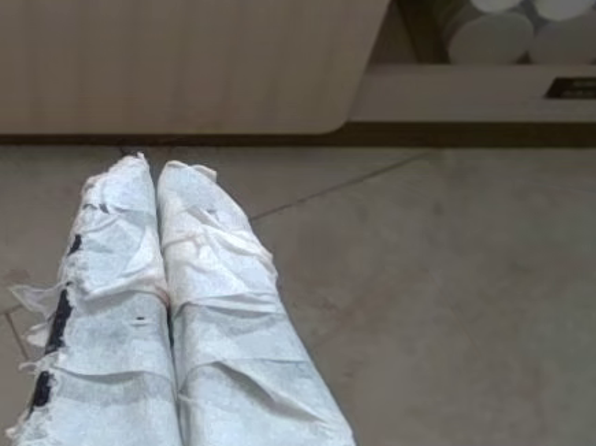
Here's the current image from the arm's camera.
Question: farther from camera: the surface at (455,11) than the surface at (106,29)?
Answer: yep

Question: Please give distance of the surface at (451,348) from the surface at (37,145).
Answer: 463 mm

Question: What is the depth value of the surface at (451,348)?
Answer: 883 mm

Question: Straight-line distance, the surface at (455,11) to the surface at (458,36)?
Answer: 25 mm

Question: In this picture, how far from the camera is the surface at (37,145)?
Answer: 931 mm

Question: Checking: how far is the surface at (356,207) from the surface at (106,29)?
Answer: 331 mm

